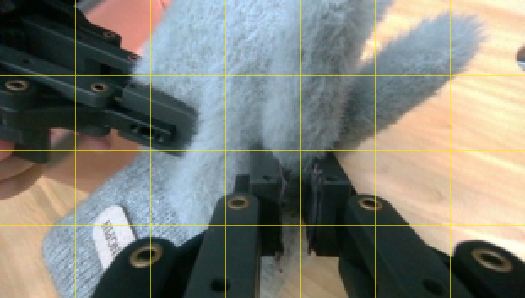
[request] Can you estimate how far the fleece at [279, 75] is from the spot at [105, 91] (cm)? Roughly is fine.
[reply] Between the spot at [105, 91] and the fleece at [279, 75], the distance is 7cm.
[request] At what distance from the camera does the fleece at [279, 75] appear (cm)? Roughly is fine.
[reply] Seen from the camera, the fleece at [279, 75] lies at a depth of 8cm.
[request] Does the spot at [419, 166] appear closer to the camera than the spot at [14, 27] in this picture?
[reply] No.
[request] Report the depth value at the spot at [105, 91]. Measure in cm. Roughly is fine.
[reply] The spot at [105, 91] sits 10cm from the camera.
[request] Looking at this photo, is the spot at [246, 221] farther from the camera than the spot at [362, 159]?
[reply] No.
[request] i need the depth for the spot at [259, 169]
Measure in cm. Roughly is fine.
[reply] From the viewpoint of this photo, the spot at [259, 169] is 8cm away.
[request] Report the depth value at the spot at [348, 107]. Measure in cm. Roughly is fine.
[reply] From the viewpoint of this photo, the spot at [348, 107] is 9cm away.
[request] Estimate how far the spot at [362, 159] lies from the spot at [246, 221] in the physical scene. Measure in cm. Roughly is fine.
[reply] Between the spot at [246, 221] and the spot at [362, 159], the distance is 19cm.
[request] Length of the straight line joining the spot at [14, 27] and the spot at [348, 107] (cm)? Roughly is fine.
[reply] The segment joining the spot at [14, 27] and the spot at [348, 107] has a length of 14cm.
